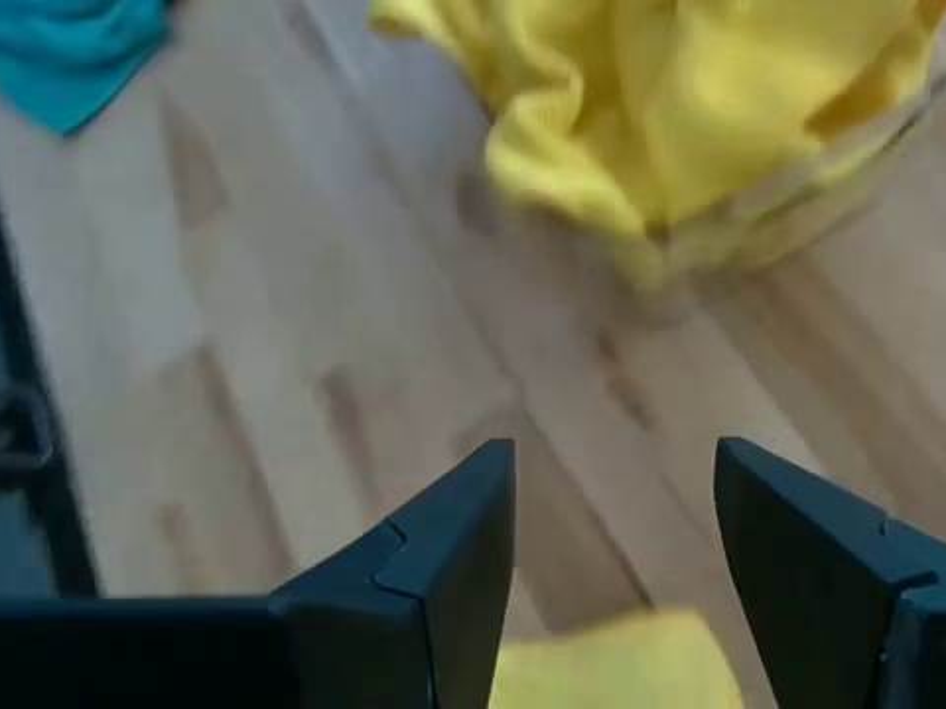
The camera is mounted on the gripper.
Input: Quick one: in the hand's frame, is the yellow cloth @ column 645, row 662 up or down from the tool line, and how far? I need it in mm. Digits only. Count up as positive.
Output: -138
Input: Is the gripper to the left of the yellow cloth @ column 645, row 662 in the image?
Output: yes
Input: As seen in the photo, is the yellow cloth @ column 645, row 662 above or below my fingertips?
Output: below
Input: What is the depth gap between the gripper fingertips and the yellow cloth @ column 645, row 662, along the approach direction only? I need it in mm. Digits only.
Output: 90
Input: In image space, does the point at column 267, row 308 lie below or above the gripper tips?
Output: above
